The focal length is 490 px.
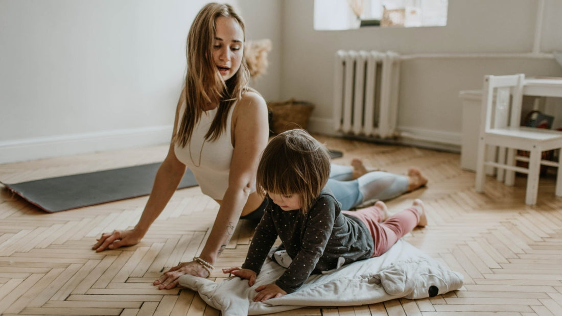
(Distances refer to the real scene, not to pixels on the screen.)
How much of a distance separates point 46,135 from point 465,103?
2.86m

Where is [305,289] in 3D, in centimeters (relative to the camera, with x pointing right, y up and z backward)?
(7, -40, -149)

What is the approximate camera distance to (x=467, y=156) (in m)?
3.18

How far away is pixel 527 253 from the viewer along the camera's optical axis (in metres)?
1.87

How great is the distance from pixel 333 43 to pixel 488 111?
1946 millimetres

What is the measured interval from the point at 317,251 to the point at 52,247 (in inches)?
43.7

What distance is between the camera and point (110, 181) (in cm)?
283

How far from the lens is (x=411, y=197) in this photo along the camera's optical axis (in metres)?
2.62

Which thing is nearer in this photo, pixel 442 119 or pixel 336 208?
pixel 336 208

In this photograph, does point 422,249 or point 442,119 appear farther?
point 442,119

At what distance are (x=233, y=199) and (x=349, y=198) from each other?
0.73m

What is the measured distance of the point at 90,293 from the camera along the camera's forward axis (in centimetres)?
153

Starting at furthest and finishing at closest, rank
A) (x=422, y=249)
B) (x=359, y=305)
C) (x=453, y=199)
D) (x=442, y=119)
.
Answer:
(x=442, y=119), (x=453, y=199), (x=422, y=249), (x=359, y=305)

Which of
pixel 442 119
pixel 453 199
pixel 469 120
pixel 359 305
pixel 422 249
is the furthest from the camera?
pixel 442 119

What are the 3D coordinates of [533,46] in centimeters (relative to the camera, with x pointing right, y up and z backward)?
(164, 73, -318)

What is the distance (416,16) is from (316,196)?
301cm

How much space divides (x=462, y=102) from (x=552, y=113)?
676 mm

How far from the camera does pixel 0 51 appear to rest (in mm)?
3141

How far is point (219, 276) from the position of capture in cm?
166

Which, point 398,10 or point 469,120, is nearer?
point 469,120

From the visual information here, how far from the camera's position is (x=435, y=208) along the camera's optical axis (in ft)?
7.99

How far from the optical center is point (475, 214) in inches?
91.8

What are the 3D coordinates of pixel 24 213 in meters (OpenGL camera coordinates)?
(-1.21, -0.26, -2.31)
